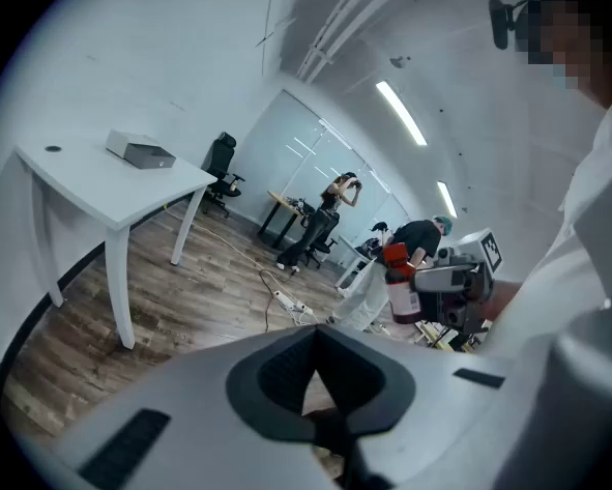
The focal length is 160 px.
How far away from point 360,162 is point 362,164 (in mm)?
66

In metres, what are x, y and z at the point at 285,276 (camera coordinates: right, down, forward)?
(-0.269, 0.401, 1.982)

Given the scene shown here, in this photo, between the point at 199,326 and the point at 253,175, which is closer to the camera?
the point at 199,326

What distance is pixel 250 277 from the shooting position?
5.056 feet

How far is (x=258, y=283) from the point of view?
1540 millimetres

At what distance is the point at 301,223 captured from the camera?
2.25m

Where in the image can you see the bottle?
(402, 286)

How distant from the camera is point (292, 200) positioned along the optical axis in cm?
237.7

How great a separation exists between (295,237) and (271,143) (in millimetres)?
1847

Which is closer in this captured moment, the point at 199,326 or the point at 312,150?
the point at 199,326

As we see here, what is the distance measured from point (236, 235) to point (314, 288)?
1325 millimetres

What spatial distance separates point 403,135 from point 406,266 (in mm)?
3886

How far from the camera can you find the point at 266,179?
270.8cm

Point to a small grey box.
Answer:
(140,148)

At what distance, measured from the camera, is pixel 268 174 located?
2.68 m

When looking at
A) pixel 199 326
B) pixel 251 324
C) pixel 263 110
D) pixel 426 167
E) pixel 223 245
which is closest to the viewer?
pixel 199 326

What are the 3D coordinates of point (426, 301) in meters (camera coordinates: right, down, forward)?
(0.171, 0.081, 0.180)

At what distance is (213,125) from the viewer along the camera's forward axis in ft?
4.85

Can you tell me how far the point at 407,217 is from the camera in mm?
3905
